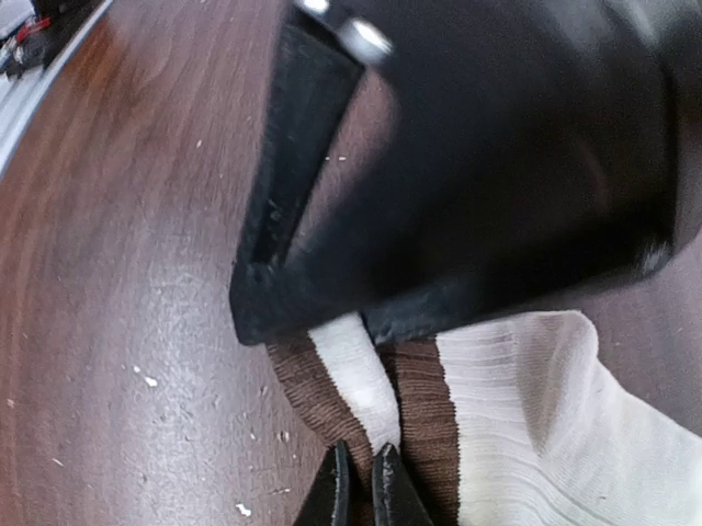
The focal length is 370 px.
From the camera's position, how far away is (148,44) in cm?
18.7

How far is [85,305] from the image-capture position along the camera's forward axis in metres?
0.114

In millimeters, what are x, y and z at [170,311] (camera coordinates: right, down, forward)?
(-63, 17, 115)

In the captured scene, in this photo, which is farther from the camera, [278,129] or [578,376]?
[578,376]

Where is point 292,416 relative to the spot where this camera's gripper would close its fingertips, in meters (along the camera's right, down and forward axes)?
(-0.021, -0.008, 0.011)

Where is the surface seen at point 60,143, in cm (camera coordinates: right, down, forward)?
(-16.0, -6.4, 15.0)

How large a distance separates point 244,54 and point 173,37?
2.49 inches

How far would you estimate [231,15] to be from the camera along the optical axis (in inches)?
7.84

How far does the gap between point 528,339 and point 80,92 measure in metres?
0.266

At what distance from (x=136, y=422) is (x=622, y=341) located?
6.93 inches

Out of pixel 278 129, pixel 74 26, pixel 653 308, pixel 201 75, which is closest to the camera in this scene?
pixel 278 129

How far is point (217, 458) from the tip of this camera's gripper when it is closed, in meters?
0.044

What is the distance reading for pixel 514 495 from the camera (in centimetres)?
9.0

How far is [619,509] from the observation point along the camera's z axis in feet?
0.282

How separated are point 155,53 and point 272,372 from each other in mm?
204

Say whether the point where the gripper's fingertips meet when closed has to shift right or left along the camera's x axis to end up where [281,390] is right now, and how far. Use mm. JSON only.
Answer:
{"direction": "left", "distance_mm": 24}

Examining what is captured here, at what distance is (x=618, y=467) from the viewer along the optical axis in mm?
93

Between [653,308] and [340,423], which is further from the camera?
[653,308]

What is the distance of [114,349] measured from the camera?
0.108 m

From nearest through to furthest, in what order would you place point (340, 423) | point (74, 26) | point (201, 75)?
point (340, 423)
point (201, 75)
point (74, 26)

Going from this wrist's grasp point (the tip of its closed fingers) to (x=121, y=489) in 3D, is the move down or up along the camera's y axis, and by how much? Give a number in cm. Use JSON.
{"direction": "down", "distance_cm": 2.0}

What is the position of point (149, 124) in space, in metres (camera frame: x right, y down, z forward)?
(-0.101, -0.066, 0.154)

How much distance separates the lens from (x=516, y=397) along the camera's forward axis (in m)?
0.103

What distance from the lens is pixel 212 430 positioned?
0.328 feet

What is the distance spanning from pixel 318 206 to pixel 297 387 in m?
0.068

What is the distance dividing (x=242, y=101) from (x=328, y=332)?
125mm
